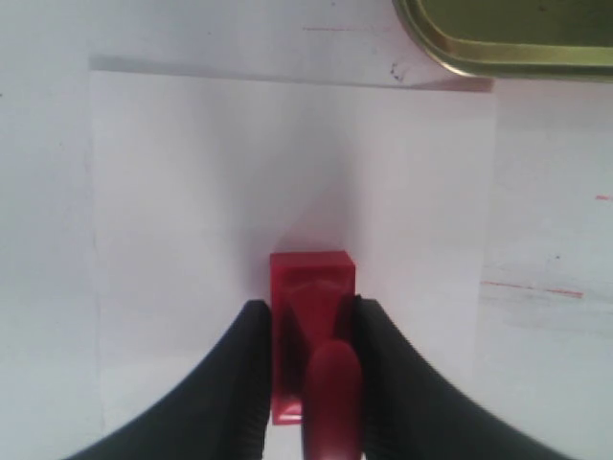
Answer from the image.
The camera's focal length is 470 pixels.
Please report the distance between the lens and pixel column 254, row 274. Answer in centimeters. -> Roughly 13.2 cm.
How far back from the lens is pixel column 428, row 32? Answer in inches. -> Roughly 4.8 in.
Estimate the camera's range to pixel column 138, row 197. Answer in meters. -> Roughly 0.125 m.
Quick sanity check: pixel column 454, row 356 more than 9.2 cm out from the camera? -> Yep.
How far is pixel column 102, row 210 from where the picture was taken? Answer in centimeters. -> Roughly 12.4 cm.
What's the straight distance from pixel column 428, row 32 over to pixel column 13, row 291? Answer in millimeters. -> Roughly 128 mm.
